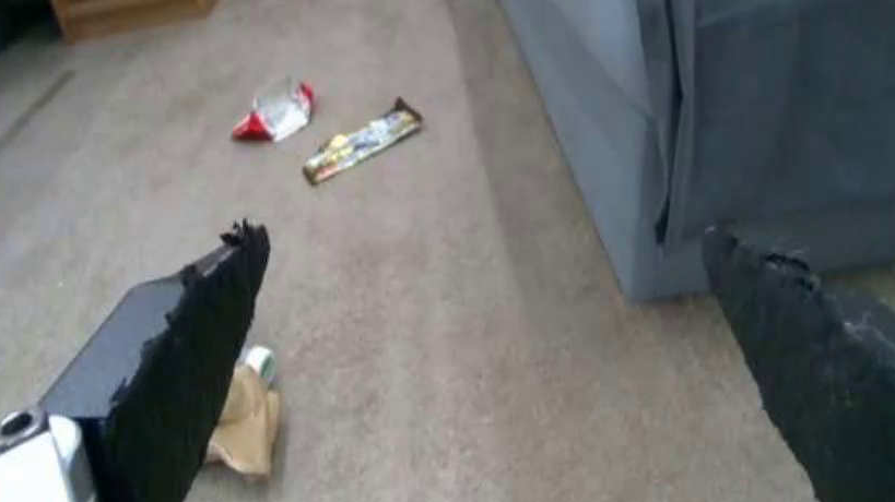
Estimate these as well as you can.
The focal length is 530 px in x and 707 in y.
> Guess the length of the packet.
Approximately 15.9 centimeters.
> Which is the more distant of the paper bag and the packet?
The packet is deeper.
